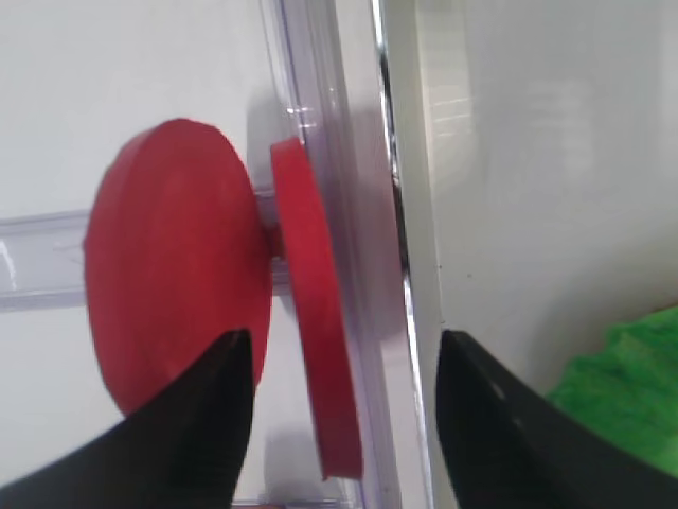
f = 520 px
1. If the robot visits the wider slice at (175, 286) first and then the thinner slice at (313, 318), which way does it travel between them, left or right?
right
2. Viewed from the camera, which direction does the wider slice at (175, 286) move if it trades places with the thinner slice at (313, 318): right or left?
right
